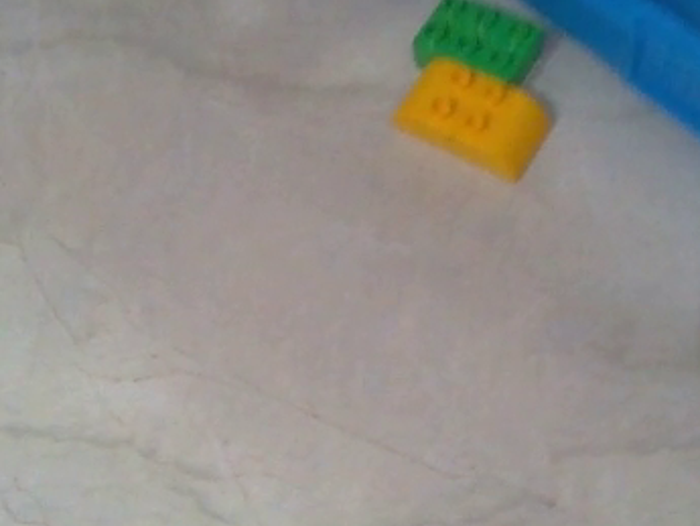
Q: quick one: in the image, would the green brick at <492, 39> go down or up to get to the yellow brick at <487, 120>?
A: Down
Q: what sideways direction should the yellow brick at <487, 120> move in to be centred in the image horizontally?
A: Left
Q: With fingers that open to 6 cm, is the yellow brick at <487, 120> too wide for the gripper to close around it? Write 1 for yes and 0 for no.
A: 0
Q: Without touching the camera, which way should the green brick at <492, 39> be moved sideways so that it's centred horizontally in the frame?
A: Left
